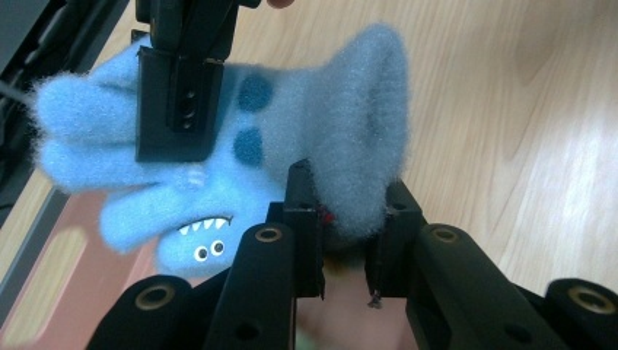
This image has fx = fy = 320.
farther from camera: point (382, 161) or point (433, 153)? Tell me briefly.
Point (433, 153) is the farther one.
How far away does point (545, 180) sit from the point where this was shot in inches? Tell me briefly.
I'd say 7.8 inches.
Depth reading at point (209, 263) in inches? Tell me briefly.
4.5 inches, roughly.
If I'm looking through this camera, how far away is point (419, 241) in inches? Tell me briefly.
Around 2.9 inches.
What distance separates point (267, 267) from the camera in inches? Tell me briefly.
Roughly 2.4 inches from the viewpoint.
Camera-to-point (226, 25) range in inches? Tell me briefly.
Somewhere near 3.2 inches.
